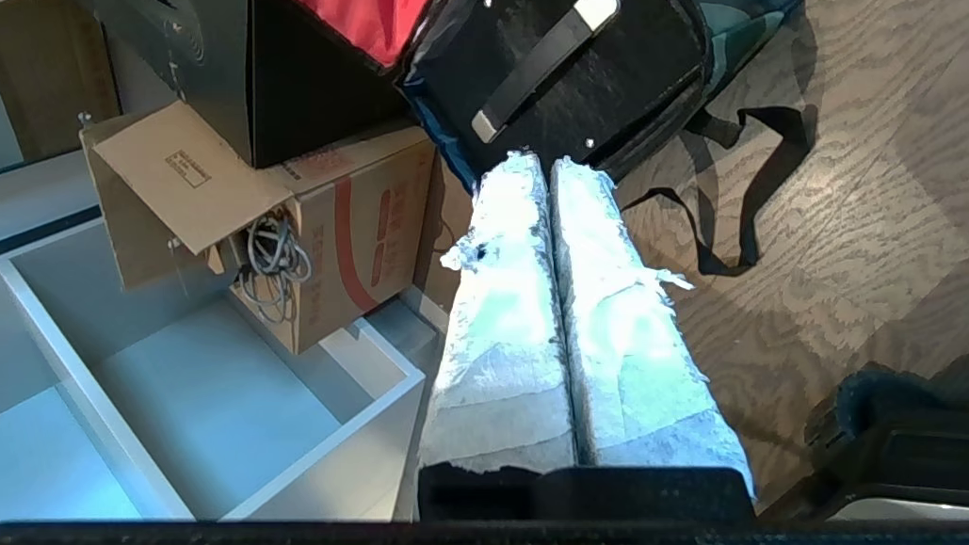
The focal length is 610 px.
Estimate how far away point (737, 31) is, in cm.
40.6
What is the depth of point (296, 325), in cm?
84.0
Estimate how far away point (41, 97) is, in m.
0.963
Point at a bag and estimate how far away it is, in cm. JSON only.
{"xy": [559, 1], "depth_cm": 46.5}
